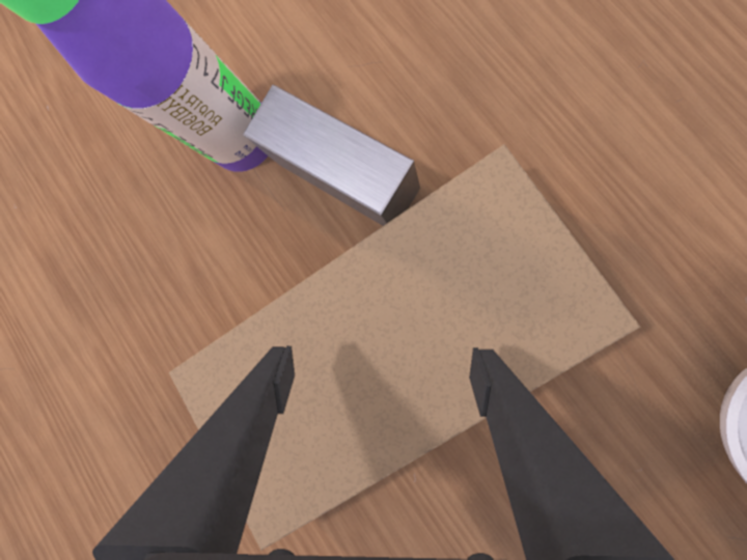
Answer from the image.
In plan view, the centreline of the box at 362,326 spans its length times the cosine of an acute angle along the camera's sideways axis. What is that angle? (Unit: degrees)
33°

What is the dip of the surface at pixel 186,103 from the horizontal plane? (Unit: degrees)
90°

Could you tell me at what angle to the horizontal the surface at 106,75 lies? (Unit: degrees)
71°

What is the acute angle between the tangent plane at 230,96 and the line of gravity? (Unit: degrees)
0°

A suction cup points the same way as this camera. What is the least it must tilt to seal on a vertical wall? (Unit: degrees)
79°

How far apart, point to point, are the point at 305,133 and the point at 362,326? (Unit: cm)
9.3 cm

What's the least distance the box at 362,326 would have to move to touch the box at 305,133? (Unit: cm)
0.5 cm

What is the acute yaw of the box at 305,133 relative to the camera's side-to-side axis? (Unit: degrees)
32°

